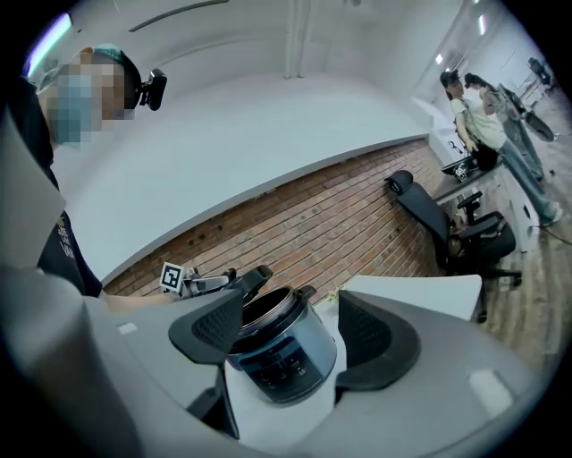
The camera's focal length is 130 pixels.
The spot at [217, 309] appears at a camera distance of 2.3 in.
The distance from the camera to the spot at [361, 257] comes out to 29.2 in.
The spot at [296, 221] lies at roughly 30.4 in from the camera.
Between the spot at [407, 255] and the spot at [215, 195], the one closer to the camera is the spot at [215, 195].
Along the camera's viewing axis, the spot at [265, 233] is 28.9 in out.
